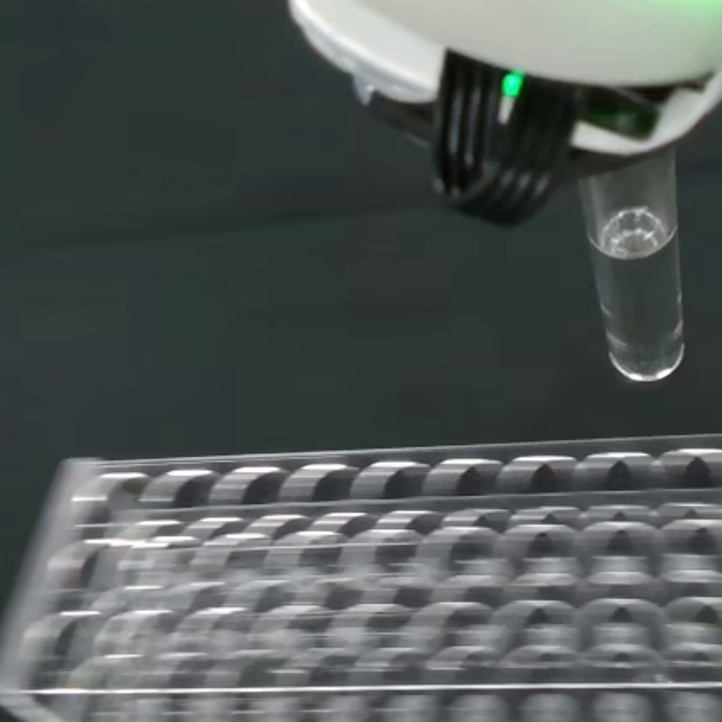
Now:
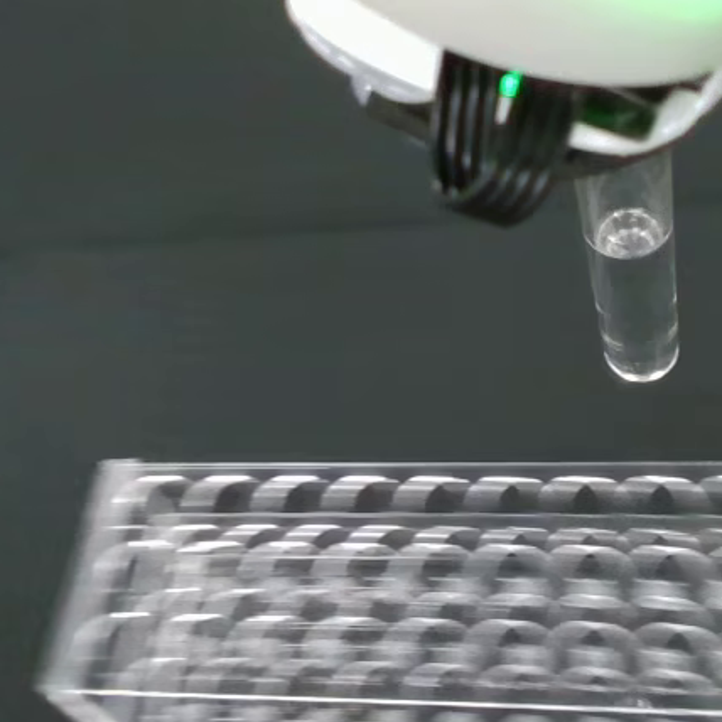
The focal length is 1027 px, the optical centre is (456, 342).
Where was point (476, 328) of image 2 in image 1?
[434, 311]
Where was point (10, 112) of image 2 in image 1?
out of view
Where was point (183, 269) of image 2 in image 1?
[140, 264]
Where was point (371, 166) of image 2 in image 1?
[328, 152]
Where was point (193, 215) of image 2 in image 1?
[150, 209]
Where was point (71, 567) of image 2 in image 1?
[32, 567]
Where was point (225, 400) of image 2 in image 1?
[183, 394]
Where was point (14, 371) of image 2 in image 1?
out of view
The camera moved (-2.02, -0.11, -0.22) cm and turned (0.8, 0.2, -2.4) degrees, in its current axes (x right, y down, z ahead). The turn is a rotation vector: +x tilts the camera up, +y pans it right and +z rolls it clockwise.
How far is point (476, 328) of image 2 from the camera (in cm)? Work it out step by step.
Match in image 1: (434, 311)
Lens distortion: small
Without the rotation = (434, 311) rotated by (-0.8, -0.2, 2.4) degrees = (431, 324)
Shift in x = 431 - 476 = -45 px
Pixels from centre = 431 - 456 = -25 px
Depth = (focal length × move right - pixels from centre × move ahead) / shift = (1027 × (-2.02) - (-25) × (-0.22)) / (-45) = (-2074.54 - 5.5) / (-45) = -2080.04 / (-45) = 46.2 cm
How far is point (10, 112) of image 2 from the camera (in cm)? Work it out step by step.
Match in image 1: out of view, so can't triangulate
Depth by eye ≈ 60.6 cm
